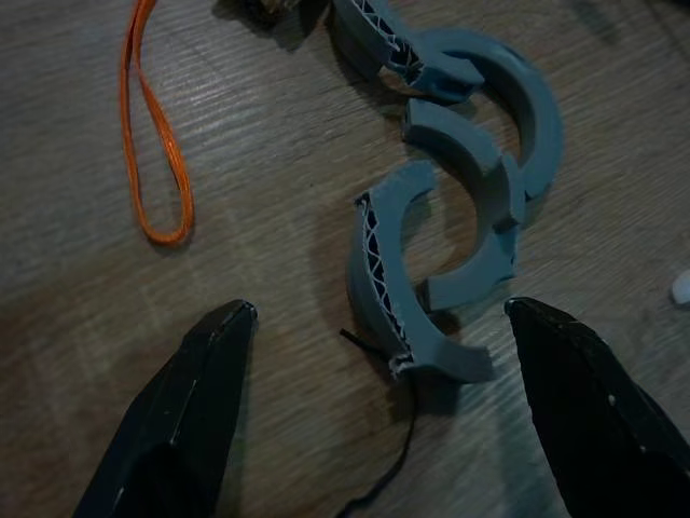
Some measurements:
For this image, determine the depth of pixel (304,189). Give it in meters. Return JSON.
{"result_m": 0.123}
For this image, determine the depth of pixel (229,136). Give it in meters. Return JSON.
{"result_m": 0.122}
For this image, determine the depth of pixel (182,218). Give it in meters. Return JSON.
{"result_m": 0.113}
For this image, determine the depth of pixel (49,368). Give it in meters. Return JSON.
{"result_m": 0.098}
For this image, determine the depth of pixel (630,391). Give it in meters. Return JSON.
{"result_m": 0.069}
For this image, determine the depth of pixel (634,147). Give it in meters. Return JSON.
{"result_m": 0.154}
